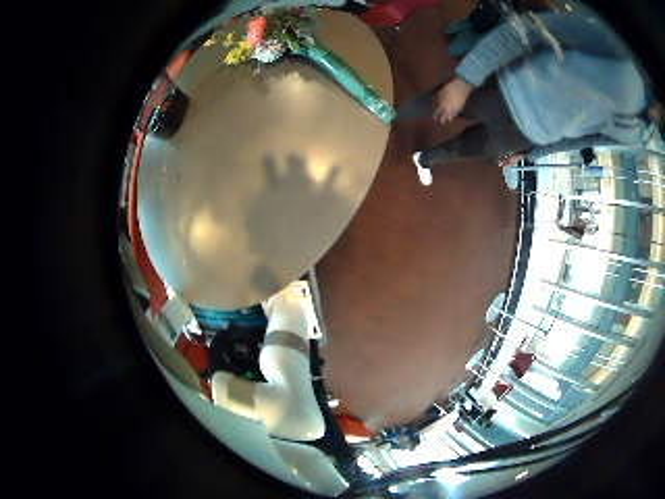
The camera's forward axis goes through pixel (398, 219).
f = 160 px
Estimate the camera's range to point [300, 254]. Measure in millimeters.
roughly 257 mm

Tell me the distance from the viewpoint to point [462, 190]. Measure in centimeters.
roughly 145.8 cm

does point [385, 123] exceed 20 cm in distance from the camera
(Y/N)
Y

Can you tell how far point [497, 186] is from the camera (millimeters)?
roughly 1792 mm

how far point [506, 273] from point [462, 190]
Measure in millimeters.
roughly 1821 mm

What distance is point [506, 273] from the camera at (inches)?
roughly 86.8 in

